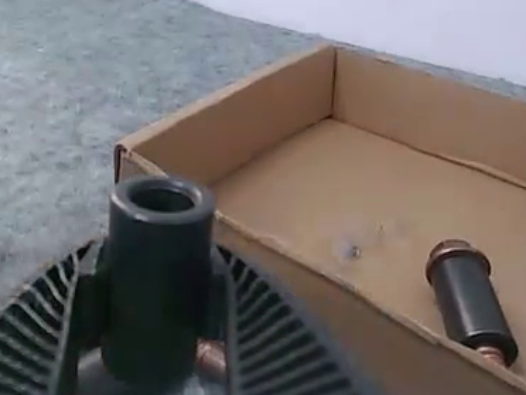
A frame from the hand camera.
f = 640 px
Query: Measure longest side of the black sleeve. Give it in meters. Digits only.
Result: 0.036
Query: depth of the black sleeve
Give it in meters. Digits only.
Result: 0.104
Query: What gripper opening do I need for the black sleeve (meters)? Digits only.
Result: 0.019
